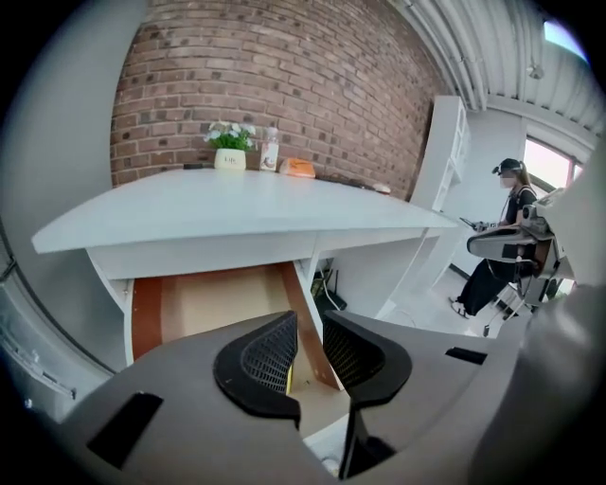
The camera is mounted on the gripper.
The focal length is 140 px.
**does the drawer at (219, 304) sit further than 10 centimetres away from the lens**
yes

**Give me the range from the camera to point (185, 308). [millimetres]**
It's roughly 215 millimetres from the lens.

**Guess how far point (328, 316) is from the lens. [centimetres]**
Roughly 9.6 centimetres.

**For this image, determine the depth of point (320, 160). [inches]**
I'd say 28.3 inches.

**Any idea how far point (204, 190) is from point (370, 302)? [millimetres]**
Somewhere around 862 millimetres.

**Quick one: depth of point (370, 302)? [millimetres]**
Depth: 736 millimetres.

